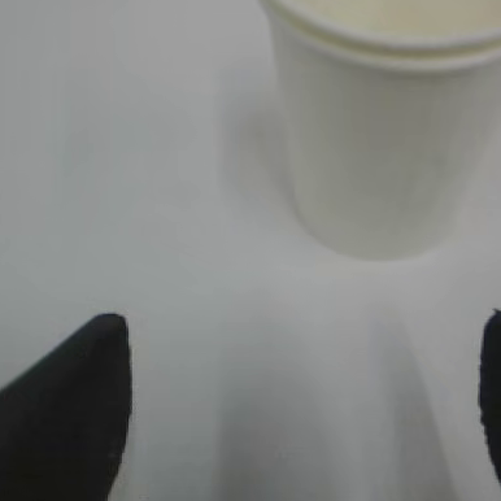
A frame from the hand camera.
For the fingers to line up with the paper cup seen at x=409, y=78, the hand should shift 0.8 inches to the right.
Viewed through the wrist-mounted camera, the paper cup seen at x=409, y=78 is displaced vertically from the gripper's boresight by 1.9 inches up.
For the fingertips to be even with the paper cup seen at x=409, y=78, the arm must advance 1.0 inches.
